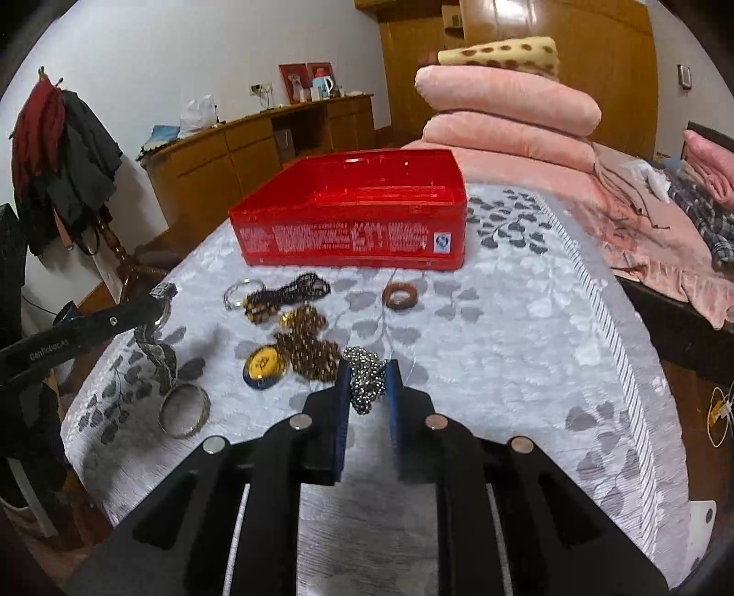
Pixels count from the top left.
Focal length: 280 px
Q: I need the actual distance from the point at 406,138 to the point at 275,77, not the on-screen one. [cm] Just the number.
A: 186.5
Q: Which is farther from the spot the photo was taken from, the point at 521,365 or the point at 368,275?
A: point at 368,275
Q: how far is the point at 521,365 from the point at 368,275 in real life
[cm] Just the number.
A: 16.0
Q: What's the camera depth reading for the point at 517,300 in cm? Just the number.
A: 21.9
